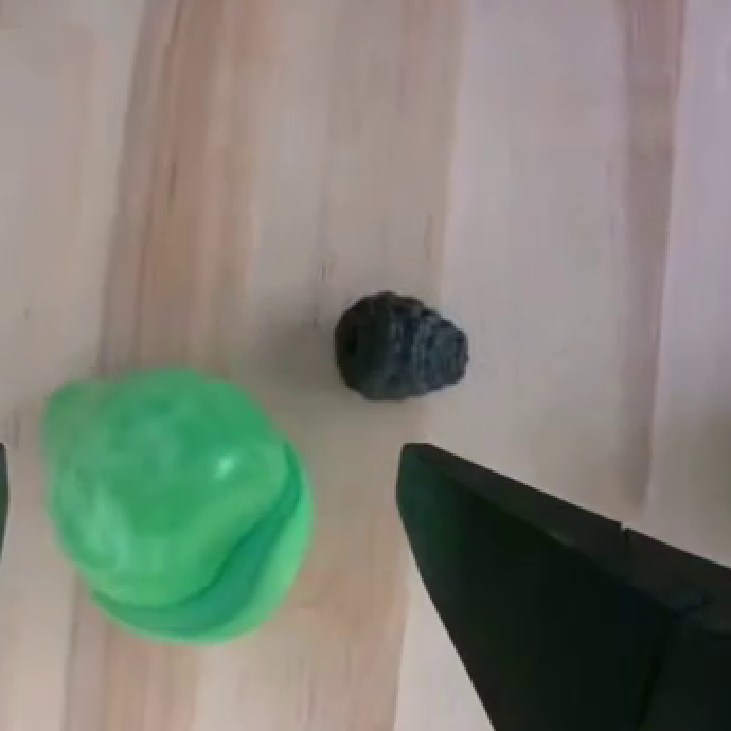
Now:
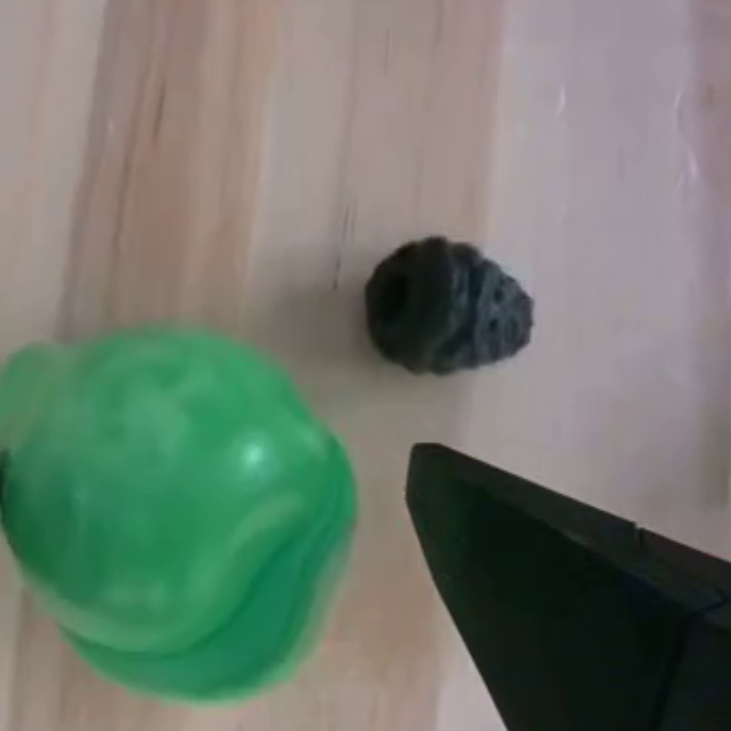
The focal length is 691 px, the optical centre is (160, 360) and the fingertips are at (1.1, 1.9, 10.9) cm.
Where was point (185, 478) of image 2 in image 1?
[175, 482]
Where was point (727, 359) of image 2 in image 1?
[648, 380]
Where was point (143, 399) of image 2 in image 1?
[144, 423]
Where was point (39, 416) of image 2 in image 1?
[72, 434]
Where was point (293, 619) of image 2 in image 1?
[256, 583]
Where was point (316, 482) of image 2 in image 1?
[274, 486]
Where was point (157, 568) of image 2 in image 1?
[155, 547]
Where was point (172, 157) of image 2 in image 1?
[182, 223]
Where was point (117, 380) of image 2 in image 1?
[126, 409]
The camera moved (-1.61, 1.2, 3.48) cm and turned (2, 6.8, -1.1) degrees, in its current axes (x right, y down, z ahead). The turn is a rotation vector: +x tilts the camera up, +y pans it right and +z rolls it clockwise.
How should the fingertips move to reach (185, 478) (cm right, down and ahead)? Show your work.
In image 1: (175, 482)
Lens distortion: small
Corrected for the turn = (175, 482) rotated by (-2, -6.8, 1.1) degrees = (90, 507)
Parallax in x = 90 - 185 = -95 px
Pixels from centre = 90 - 160 = -70 px
Depth = (focal length · move right - pixels from centre · move ahead) / parallax = (691 · (-1.61) - (-70) · 3.48) / (-95) = (-1112.51 - (-243.6)) / (-95) = -868.91 / (-95) = 9.1 cm
Right of the camera = (x - centre x) · depth / focal length = (185 - 160) · 9.1 / 691 = 0.3 cm
Down from the camera = (y - centre y) · depth / focal length = (478 - 360) · 9.1 / 691 = 1.6 cm
Offset = (right, down, depth) - fingertips = (0.3, 1.6, 9.1) - (1.1, 1.9, 10.9) = (-0.8, -0.3, -1.8) cm
If I closed now, would that point be between the fingertips? yes
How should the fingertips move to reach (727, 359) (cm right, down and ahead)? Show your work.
In image 1: (648, 380)
Lens distortion: small
Corrected for the turn = (648, 380) rotated by (-2, -6.8, 1.1) degrees = (534, 410)
Parallax in x = 534 - 727 = -193 px
Pixels from centre = 534 - 160 = 374 px
Depth = (focal length · move right - pixels from centre · move ahead) / parallax = (691 · (-1.61) - 374 · 3.48) / (-193) = (-1112.51 - 1301.52) / (-193) = -2414.03 / (-193) = 12.5 cm
Right of the camera = (x - centre x) · depth / focal length = (727 - 160) · 12.5 / 691 = 10.3 cm
Down from the camera = (y - centre y) · depth / focal length = (359 - 360) · 12.5 / 691 = 0.0 cm
Offset = (right, down, depth) - fingertips = (10.3, 0.0, 12.5) - (1.1, 1.9, 10.9) = (9.2, -1.9, 1.6) cm
If I closed now, would that point be between the fingertips? no
